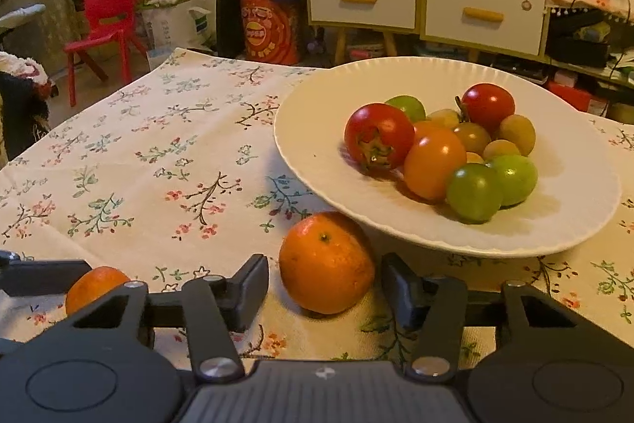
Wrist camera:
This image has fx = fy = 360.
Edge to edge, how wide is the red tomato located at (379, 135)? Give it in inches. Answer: 1.5
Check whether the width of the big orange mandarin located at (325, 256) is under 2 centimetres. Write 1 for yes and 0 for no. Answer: 0
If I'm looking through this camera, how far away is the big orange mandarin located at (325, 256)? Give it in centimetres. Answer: 13.7
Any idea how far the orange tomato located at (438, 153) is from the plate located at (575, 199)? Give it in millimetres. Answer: 81
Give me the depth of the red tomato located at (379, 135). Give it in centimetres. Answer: 18.3
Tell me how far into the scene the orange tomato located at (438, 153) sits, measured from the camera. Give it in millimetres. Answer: 174
